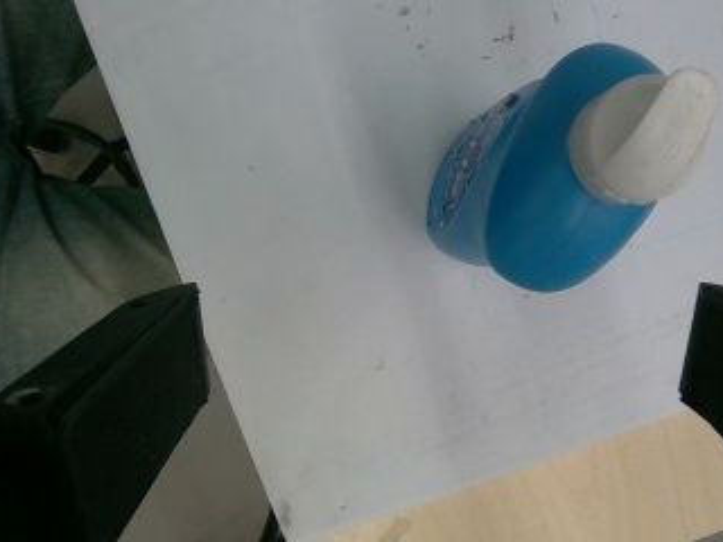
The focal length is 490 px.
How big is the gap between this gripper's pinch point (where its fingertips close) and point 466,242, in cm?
12.1

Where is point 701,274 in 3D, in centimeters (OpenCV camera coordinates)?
(23.3, 0.2, 31.8)

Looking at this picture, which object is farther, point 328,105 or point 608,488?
point 608,488

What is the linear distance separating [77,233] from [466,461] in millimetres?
367

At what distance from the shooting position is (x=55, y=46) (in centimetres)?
45.7

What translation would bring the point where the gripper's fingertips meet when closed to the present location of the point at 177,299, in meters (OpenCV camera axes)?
(-0.049, -0.001, -0.023)

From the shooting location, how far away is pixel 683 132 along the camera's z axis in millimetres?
116

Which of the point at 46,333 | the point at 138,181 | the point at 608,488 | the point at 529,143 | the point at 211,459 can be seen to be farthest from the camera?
the point at 211,459

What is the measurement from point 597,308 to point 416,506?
18.5 cm

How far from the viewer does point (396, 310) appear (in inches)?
12.67

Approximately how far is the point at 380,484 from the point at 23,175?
41.9cm

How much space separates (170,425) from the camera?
3.31 inches

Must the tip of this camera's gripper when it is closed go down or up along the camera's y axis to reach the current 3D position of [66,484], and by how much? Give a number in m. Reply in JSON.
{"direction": "down", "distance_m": 0.019}

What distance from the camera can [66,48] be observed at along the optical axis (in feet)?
1.516

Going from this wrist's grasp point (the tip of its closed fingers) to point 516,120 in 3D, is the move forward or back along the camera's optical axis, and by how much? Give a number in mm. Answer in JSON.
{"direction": "forward", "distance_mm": 53}

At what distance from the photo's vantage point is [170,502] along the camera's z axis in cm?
105.7

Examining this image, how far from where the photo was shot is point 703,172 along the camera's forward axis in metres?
0.310

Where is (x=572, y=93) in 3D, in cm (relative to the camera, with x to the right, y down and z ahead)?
(6.5, -5.5, 14.6)

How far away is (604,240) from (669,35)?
0.235 meters

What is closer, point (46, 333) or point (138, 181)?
point (46, 333)

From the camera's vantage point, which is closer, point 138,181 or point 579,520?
point 579,520

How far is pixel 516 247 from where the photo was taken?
16.2 centimetres

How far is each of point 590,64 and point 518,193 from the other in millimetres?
45

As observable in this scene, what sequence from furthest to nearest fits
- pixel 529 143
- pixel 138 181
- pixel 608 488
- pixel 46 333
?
pixel 138 181
pixel 46 333
pixel 608 488
pixel 529 143

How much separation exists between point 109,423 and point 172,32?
296 millimetres

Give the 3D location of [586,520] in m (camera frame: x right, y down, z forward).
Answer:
(0.167, 0.185, 0.351)

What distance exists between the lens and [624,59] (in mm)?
147
